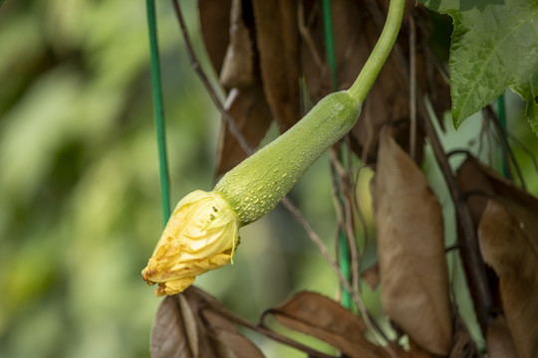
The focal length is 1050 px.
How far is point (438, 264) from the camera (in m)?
0.681
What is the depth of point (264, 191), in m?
0.543
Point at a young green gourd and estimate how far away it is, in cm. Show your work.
Pixel: (287, 157)
Edges: (232, 206), (355, 98)
Size in the image = √((355 - 232)² + (206 - 98)²) = 164 px
Real size ≈ 8.5 cm
Depth = focal length · real size / size in the image = 1050 · 8.5 / 164 = 54.4 cm
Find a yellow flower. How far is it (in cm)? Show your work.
Pixel: (193, 242)
Edges: (155, 291), (226, 201)
Size in the image = √((226 - 155)² + (291 - 201)²) = 115 px
Real size ≈ 5.9 cm
Depth = focal length · real size / size in the image = 1050 · 5.9 / 115 = 53.9 cm
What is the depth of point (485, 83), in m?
0.577
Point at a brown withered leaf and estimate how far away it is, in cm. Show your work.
Pixel: (246, 123)
Edges: (222, 173), (259, 84)
Size in the image = √((259 - 222)² + (173 - 84)²) = 96 px
Real size ≈ 7.3 cm
Depth = focal length · real size / size in the image = 1050 · 7.3 / 96 = 79.8 cm
